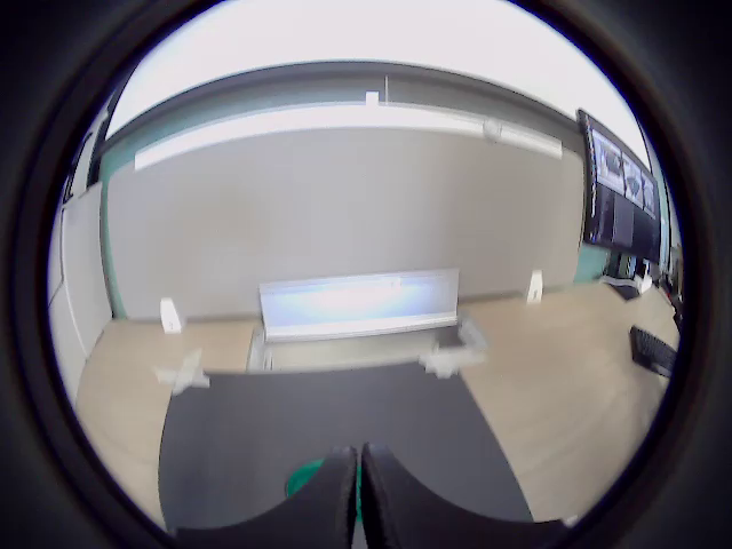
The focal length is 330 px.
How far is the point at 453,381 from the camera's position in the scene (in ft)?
1.246

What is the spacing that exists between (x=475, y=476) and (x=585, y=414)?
0.617ft

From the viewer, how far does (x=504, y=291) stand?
1.850 feet

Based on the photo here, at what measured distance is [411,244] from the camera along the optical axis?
1.593 ft

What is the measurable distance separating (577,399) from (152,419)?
571 millimetres

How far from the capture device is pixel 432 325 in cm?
53.5

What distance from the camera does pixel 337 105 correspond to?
0.376m

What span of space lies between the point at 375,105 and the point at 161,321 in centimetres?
52.3

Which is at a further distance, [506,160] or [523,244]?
[523,244]

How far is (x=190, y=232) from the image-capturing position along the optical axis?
16.20 inches

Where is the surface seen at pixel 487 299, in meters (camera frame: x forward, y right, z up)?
(0.583, 0.225, -0.029)

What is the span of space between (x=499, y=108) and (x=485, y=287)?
0.336 metres

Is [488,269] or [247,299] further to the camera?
[488,269]

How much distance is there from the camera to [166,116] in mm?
329

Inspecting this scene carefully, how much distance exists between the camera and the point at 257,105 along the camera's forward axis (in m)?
0.373

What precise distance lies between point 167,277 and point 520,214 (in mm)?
615

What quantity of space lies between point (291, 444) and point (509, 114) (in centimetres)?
58.0

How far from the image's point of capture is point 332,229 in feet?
1.491

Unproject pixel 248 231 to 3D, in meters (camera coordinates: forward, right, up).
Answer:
(0.432, -0.172, 0.075)

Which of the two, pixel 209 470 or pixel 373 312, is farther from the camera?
pixel 373 312

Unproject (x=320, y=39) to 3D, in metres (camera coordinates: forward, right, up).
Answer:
(0.315, -0.073, 0.367)
